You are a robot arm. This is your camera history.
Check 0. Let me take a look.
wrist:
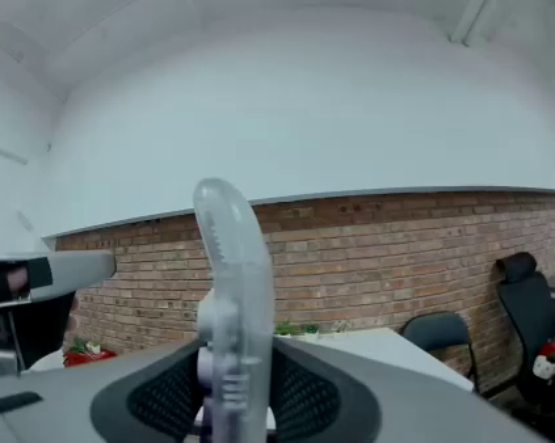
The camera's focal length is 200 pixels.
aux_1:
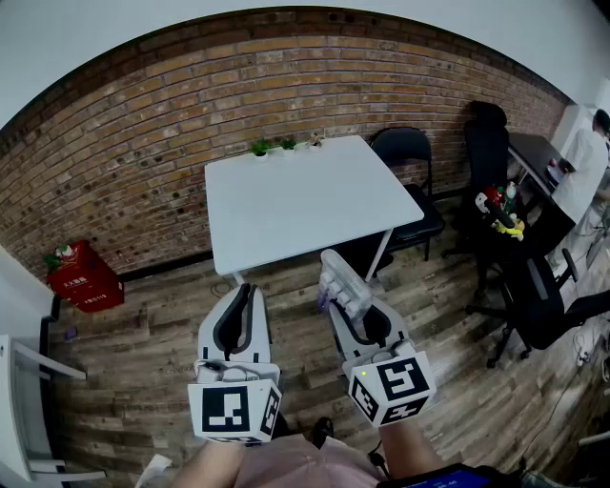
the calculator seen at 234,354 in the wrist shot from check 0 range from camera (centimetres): 7.6
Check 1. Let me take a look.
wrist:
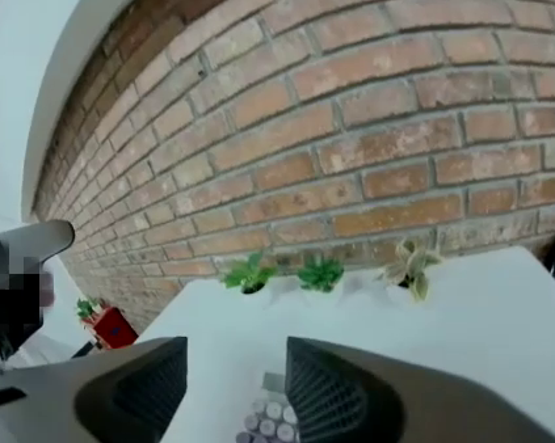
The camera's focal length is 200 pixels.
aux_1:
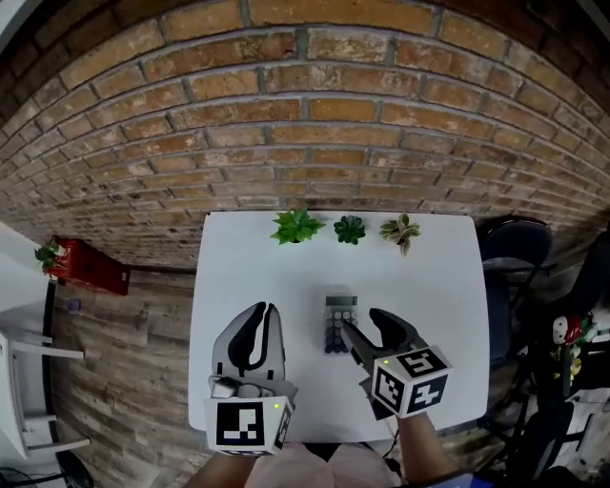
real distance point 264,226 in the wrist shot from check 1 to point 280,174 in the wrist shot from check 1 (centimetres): 10.7
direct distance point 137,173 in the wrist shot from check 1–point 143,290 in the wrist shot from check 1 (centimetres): 51.8
